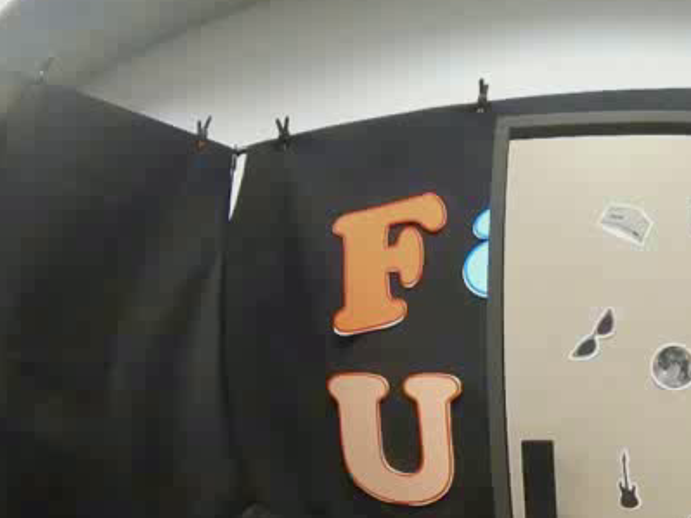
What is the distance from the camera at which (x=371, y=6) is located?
1.656 metres

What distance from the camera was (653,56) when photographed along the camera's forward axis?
1.148m

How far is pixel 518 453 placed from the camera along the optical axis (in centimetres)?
46.5

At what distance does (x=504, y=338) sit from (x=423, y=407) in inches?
23.79

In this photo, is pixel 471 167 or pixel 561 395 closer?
pixel 561 395

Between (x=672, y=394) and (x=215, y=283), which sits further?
(x=215, y=283)

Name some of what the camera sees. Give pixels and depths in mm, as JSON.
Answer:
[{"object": "tall beige shoe cabinet", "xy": [686, 435], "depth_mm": 395}, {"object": "dark vertical handle", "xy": [541, 505], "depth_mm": 437}]

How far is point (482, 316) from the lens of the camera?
104.8cm

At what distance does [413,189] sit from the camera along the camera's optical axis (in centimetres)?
123.3

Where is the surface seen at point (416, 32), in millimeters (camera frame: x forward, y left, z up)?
(1512, -118, 728)

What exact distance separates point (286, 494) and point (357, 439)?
0.244 meters

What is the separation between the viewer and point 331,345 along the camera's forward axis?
1210mm

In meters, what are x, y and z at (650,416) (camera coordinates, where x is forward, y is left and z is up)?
(0.415, -0.256, -0.155)

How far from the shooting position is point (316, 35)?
1.711 meters

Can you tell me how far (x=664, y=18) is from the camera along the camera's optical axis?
1.184 meters

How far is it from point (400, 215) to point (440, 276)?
7.46 inches

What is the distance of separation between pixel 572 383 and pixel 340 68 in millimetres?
1371

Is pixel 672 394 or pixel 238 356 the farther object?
pixel 238 356
